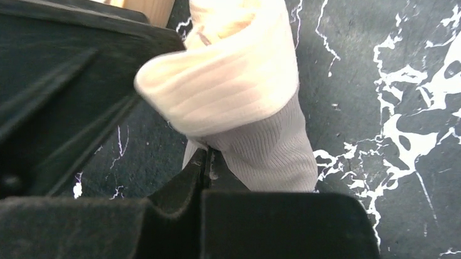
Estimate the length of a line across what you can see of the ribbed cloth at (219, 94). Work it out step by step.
True size ≈ 6.0 cm
Opposite edges: (153, 106), (298, 80)
Apparent size = √((298 - 153)² + (106 - 80)²) = 147 px
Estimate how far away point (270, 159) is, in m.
0.128
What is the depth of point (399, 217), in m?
0.160
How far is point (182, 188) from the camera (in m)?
0.089
